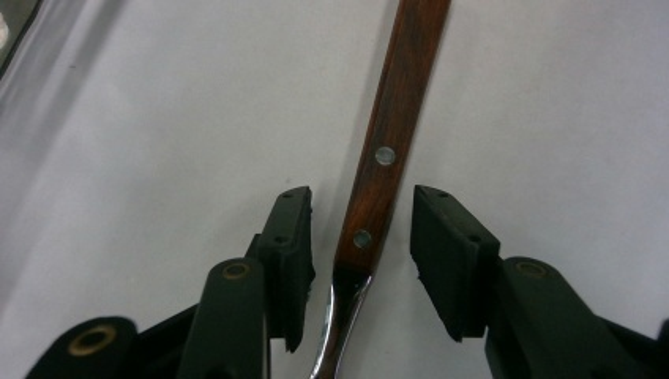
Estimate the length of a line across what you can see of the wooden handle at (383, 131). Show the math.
Real span ≈ 1.4 cm
Opposite edges: (367, 127), (410, 138)
Span in the image = √((410 − 367)² + (138 − 127)²) = 44 px
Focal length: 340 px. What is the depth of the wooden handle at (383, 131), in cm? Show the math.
Distance = focal length × real span / span in the image = 340 × 1.4 / 44 = 10.8 cm
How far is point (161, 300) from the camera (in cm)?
11.6
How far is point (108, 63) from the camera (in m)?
0.121
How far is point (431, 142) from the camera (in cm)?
11.7
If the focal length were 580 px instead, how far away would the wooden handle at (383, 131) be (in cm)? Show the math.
Distance = focal length × real span / span in the image = 580 × 1.4 / 44 = 18.5 cm
